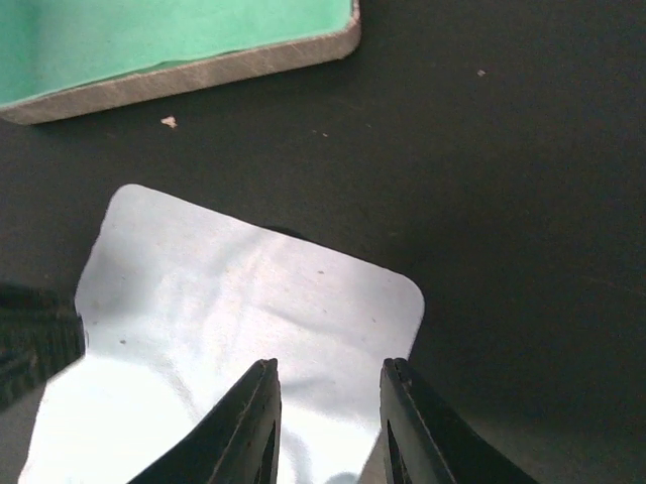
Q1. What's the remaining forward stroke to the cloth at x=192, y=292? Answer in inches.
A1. 2.3 inches

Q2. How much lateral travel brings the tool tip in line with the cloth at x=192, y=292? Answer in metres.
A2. 0.053 metres to the left

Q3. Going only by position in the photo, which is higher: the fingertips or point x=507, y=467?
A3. the fingertips

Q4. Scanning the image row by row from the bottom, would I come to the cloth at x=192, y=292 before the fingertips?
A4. no

